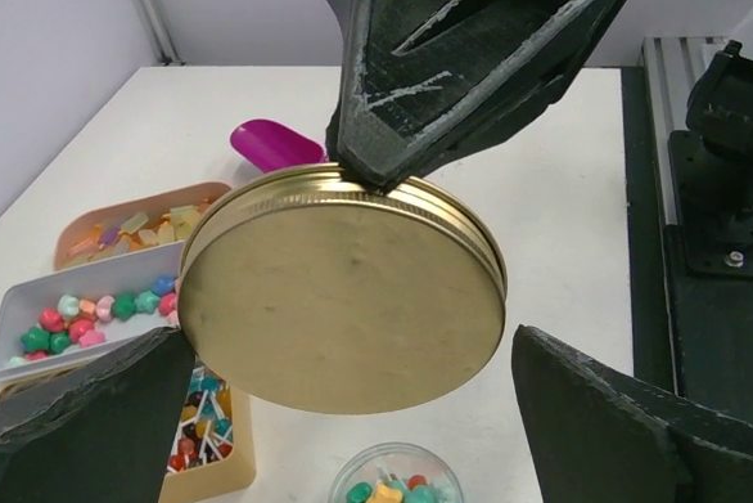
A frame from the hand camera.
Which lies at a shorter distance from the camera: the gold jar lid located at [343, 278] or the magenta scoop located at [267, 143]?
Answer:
gold jar lid
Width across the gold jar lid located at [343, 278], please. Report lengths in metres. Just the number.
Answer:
0.076
